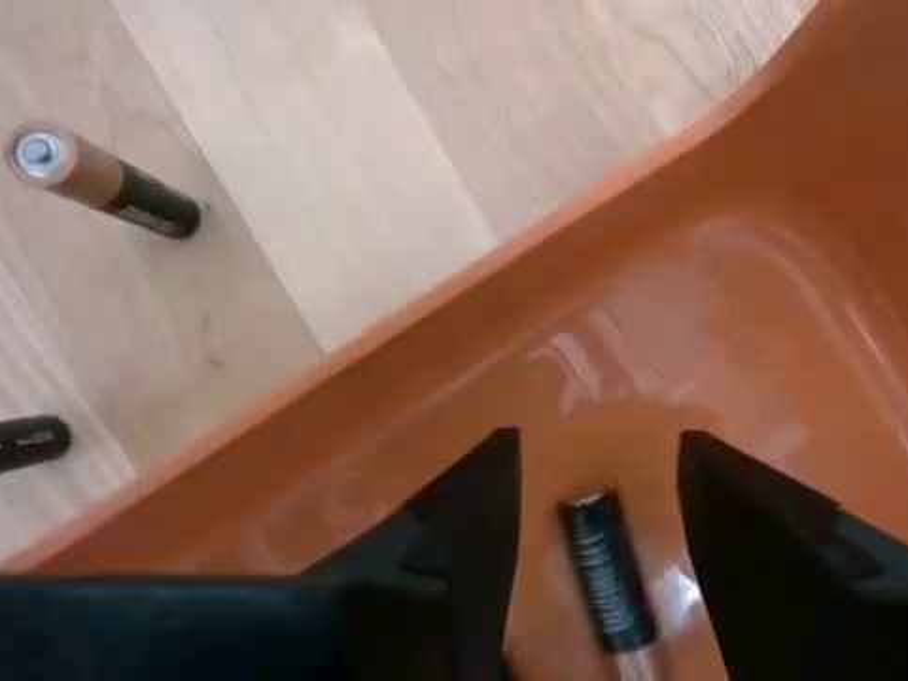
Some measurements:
> Must the small dark battery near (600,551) go left or right to be in the horizontal centre of the picture?
1. right
2. left
2
> quick one: does the orange bin near (804,292) have to move left or right to line up with the gripper?
1. left
2. right
1
> The orange bin near (804,292) stays where it is. Does the small dark battery need to move up or down in the image to get there?
1. up
2. down
1
